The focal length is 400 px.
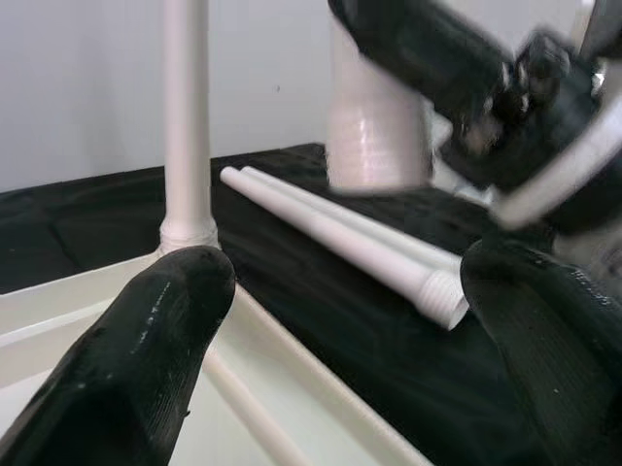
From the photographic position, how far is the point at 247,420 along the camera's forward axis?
0.780 feet

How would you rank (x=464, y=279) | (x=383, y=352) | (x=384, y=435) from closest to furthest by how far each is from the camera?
1. (x=464, y=279)
2. (x=384, y=435)
3. (x=383, y=352)

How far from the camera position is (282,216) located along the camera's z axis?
480 mm

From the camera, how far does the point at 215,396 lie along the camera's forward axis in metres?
0.251

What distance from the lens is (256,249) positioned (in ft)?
1.421

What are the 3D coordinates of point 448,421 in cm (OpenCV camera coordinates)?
(8.8, 12.5, 25.8)

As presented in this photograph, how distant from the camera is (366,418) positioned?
0.788 feet

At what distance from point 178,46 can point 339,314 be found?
0.815ft

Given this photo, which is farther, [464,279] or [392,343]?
[392,343]

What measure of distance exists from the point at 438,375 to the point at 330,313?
0.103 metres

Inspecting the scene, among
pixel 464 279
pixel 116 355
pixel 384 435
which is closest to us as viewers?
pixel 116 355

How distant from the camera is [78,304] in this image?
11.21 inches

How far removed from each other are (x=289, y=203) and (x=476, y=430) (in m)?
0.309

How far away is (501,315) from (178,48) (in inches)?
11.18

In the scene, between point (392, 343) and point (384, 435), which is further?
point (392, 343)

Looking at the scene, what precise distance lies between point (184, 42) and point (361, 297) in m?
0.260

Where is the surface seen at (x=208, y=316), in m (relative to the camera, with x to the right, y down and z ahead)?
(-0.022, 0.017, 0.080)

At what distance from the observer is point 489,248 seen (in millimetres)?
89

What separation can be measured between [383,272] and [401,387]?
131mm

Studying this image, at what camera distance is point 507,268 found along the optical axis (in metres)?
0.081

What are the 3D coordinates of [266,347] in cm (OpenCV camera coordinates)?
(-3.4, 8.2, 27.9)

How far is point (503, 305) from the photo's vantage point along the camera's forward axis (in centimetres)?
8.1

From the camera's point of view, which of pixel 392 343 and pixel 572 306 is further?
pixel 392 343
